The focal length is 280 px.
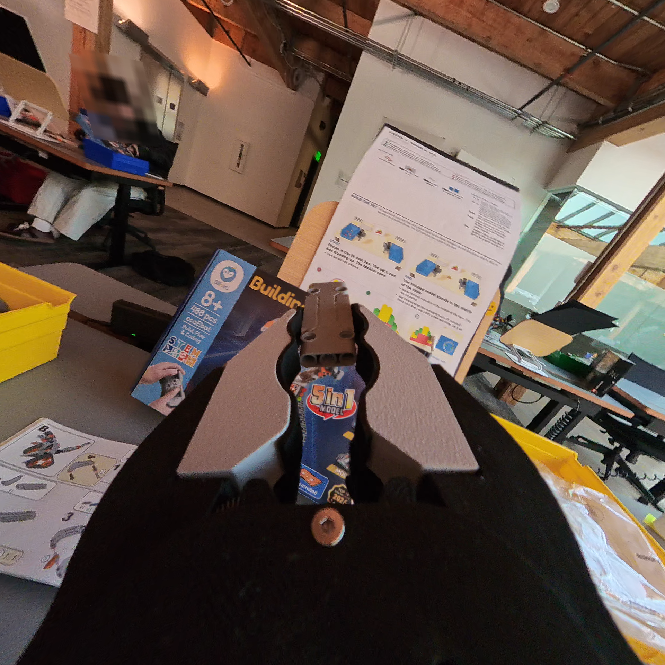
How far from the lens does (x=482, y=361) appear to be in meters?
1.742

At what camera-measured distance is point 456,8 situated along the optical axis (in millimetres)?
2902

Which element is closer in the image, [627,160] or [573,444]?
[573,444]

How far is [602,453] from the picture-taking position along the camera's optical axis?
8.161 feet

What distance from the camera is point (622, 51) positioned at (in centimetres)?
275.0

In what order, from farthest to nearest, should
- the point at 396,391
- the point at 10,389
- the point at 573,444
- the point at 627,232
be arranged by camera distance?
the point at 573,444
the point at 627,232
the point at 10,389
the point at 396,391

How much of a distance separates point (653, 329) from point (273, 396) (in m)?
5.761

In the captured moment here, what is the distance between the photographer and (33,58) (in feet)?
4.819

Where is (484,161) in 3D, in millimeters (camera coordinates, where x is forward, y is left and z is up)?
(3761, -2043, 2309)

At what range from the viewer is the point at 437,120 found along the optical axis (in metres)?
3.645

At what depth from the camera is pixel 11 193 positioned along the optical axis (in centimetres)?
226.1

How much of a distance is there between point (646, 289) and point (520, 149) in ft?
8.191

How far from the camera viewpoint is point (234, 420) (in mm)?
75

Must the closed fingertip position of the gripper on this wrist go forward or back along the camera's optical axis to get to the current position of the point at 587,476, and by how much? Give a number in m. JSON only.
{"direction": "forward", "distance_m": 0.368}

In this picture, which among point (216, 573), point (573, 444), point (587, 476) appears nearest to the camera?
point (216, 573)

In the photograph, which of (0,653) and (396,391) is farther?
(0,653)

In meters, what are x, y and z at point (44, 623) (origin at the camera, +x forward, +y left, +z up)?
(0.043, 0.044, -0.045)

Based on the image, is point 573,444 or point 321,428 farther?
point 573,444

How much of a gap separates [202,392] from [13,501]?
31.6 cm

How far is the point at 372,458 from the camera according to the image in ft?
0.238

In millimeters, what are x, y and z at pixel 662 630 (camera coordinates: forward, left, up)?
(306, -362, -327)

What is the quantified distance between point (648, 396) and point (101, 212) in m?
4.292

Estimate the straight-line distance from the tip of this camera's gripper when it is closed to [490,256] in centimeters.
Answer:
39.3

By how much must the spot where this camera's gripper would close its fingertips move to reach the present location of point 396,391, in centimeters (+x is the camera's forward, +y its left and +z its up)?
(-6.9, -2.1, -3.1)

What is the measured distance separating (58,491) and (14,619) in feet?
0.291

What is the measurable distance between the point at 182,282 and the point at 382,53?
366.3 cm

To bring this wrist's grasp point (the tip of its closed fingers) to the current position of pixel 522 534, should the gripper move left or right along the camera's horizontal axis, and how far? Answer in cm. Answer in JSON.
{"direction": "right", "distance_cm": 3.7}
